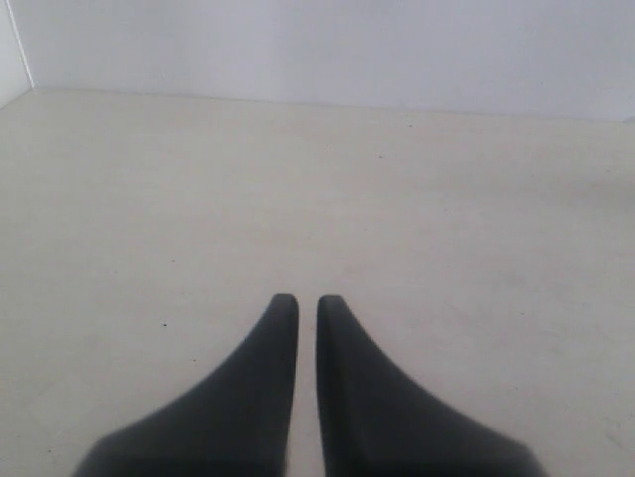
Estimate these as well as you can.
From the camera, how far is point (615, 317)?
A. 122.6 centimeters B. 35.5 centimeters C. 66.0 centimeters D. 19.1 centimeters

B

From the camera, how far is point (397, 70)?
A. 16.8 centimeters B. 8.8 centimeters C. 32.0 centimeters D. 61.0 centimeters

D

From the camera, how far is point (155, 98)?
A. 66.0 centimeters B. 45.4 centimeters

A

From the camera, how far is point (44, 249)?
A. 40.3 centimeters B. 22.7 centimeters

A

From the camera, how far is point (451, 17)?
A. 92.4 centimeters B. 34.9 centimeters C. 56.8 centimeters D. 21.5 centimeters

C

